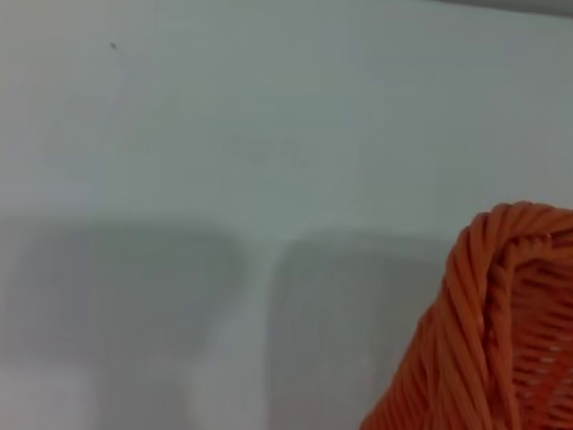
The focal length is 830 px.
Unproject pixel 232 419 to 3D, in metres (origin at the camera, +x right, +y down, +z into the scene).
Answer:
(-0.018, 0.069, 0.278)

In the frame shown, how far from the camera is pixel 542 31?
15.81 inches

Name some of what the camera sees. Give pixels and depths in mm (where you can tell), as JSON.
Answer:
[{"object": "table", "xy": [104, 165], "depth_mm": 310}, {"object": "orange basket", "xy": [538, 383]}]

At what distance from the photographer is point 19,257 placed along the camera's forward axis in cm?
28.5

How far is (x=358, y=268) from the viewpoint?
1.049ft

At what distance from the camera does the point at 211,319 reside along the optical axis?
294 mm

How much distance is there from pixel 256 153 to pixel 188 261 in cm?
5.6

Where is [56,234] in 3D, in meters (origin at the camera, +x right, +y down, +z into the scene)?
(-0.082, 0.007, 0.292)

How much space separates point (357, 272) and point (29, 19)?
0.163 meters

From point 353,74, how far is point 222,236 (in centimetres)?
10.0

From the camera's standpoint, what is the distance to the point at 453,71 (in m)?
0.376

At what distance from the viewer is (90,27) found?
334 mm

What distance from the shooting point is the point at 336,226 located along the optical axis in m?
0.326

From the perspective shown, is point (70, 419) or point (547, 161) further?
point (547, 161)

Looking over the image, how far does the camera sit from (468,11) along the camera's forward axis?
0.394 meters

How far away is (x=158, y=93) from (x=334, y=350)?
0.123 m
